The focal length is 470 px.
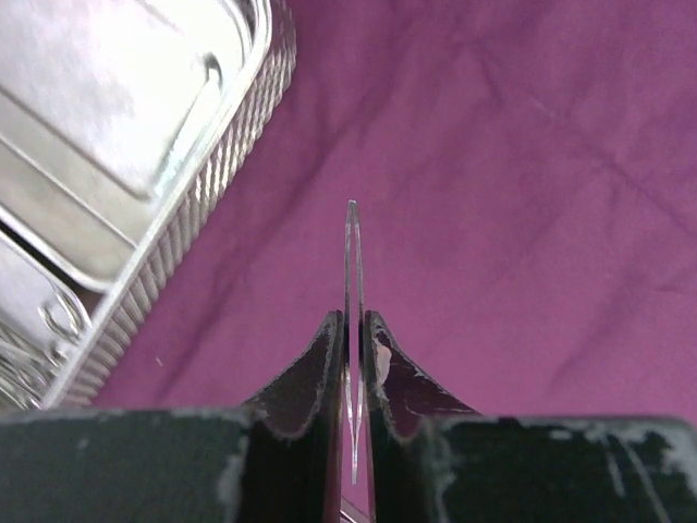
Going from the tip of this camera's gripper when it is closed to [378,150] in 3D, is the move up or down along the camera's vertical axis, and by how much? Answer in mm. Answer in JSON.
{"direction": "up", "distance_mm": 75}

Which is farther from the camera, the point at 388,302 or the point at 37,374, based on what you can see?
the point at 37,374

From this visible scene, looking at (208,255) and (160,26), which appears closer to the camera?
(160,26)

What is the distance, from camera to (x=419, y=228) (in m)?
0.244

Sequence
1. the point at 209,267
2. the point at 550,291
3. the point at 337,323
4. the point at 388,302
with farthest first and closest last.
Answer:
the point at 209,267 → the point at 388,302 → the point at 550,291 → the point at 337,323

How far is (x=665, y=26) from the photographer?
19.6 centimetres

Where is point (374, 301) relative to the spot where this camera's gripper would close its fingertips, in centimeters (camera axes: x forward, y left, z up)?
(11.2, -1.2, -0.3)

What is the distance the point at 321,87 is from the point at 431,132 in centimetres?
6.0

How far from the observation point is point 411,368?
0.097m

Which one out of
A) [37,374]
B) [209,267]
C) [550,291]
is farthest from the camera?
[37,374]

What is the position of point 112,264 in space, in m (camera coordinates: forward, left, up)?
(0.258, 0.128, -0.001)

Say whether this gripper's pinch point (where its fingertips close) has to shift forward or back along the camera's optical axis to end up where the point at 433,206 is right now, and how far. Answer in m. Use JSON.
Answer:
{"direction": "forward", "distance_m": 0.090}

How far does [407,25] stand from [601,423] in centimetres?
22.4

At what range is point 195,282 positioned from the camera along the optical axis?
0.285 meters

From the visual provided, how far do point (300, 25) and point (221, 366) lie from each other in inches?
7.91

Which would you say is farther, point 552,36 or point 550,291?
point 550,291

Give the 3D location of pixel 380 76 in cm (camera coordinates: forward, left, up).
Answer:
(22.9, -1.6, 9.0)

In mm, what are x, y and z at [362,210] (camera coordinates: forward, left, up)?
(249, -7, 27)

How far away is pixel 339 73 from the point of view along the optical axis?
233 mm

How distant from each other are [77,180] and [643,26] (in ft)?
0.991

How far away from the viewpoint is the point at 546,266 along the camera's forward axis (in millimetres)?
234

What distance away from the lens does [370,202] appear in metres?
0.247

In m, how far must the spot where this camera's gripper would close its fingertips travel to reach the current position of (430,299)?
0.112

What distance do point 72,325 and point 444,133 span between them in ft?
0.855

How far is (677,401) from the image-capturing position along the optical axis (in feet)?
0.770

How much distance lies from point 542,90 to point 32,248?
0.264 m

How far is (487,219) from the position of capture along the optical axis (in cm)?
23.5
